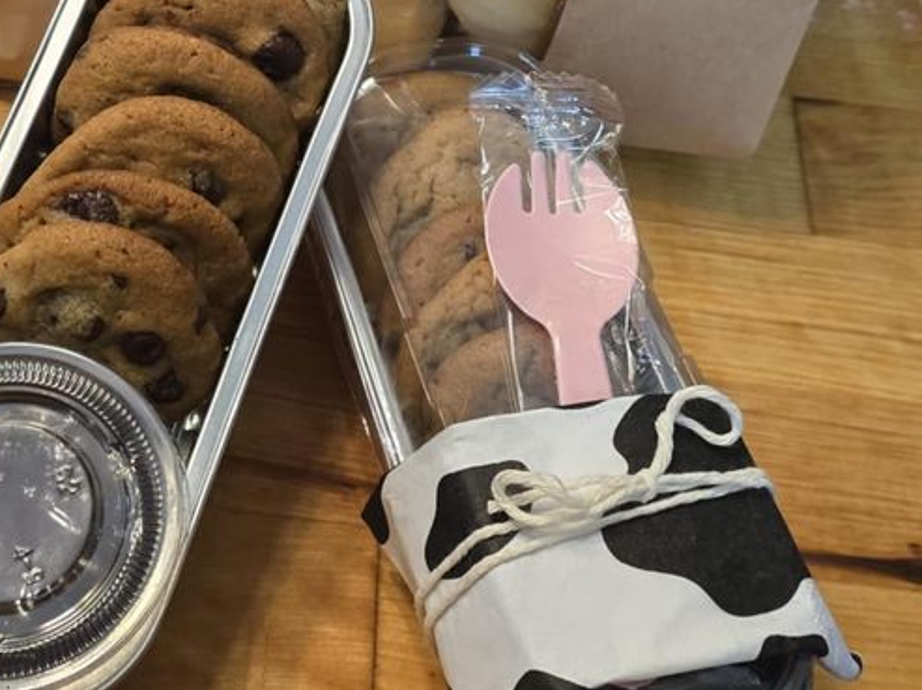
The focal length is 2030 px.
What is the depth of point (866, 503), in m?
0.464
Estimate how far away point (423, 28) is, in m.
0.487
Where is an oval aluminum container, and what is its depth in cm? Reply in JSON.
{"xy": [38, 451], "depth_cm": 38.6}
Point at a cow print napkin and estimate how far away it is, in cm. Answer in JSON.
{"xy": [597, 573], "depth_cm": 38.2}
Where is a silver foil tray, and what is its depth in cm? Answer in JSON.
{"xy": [12, 176], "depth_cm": 42.2}
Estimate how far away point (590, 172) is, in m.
0.444
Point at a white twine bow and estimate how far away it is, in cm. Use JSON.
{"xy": [591, 500], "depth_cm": 38.4}
